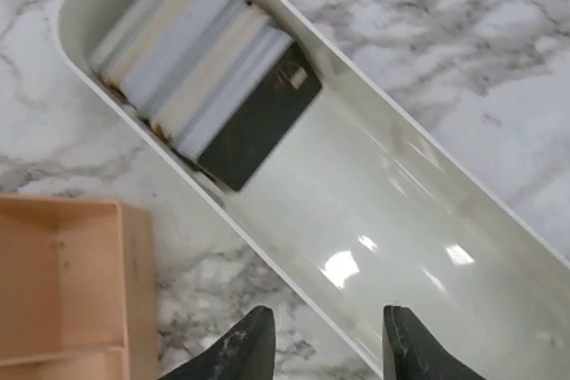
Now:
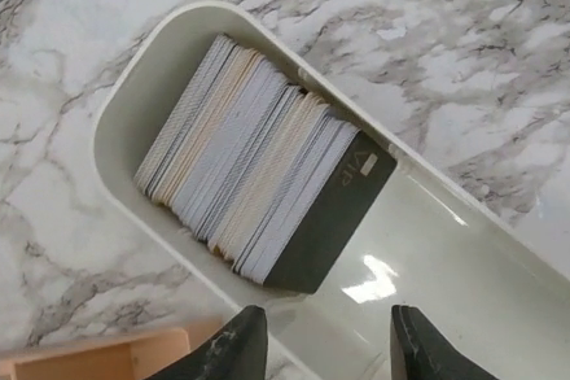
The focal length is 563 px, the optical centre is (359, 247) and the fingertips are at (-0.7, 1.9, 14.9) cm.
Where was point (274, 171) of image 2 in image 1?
[218, 66]
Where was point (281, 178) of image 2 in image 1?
[223, 72]
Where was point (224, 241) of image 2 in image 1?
[165, 121]
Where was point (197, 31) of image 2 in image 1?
out of view
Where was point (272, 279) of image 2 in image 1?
[204, 161]
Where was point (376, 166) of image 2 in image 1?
[304, 82]
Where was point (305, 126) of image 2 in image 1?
[248, 31]
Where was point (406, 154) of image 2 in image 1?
[336, 72]
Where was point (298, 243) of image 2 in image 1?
[231, 133]
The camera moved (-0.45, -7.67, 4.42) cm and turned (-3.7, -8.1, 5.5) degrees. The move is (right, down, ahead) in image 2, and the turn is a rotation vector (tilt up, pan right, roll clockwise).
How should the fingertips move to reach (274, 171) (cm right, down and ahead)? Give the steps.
In image 1: (218, 66)
Lens distortion: small
With the camera's turn undone = (218, 66) rotated by (3.7, 8.1, -5.5) degrees = (280, 41)
Shift in y = 41 - 171 = -130 px
Pixels from centre = 41 - 247 = -206 px
Depth = (focal length · move down - pixels from centre · move ahead) / shift = (563 · (-7.67) - (-206) · 4.42) / (-130) = (-4318.21 - (-910.52)) / (-130) = -3407.69 / (-130) = 26.2 cm
Right of the camera = (x - centre x) · depth / focal length = (274 - 359) · 26.2 / 563 = -4.0 cm
Down from the camera = (y - centre y) · depth / focal length = (171 - 247) · 26.2 / 563 = -3.5 cm
Offset = (right, down, depth) - fingertips = (-4.0, -3.5, 26.2) - (-0.7, 1.9, 14.9) = (-3.3, -5.4, 11.3) cm
Would closing now pinch that exact spot? no
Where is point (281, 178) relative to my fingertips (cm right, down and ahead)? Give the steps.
In image 1: (223, 72)
Lens distortion: small
With the camera's turn undone = (223, 72) rotated by (3.7, 8.1, -5.5) degrees = (285, 47)
Shift in y = 47 - 178 = -131 px
Pixels from centre = 47 - 247 = -200 px
Depth = (focal length · move down - pixels from centre · move ahead) / shift = (563 · (-7.67) - (-200) · 4.42) / (-131) = (-4318.21 - (-884)) / (-131) = -3434.21 / (-131) = 26.2 cm
Right of the camera = (x - centre x) · depth / focal length = (281 - 359) · 26.2 / 563 = -3.6 cm
Down from the camera = (y - centre y) · depth / focal length = (178 - 247) · 26.2 / 563 = -3.2 cm
Offset = (right, down, depth) - fingertips = (-3.6, -3.2, 26.2) - (-0.7, 1.9, 14.9) = (-2.9, -5.1, 11.3) cm
Would closing now pinch that exact spot? no
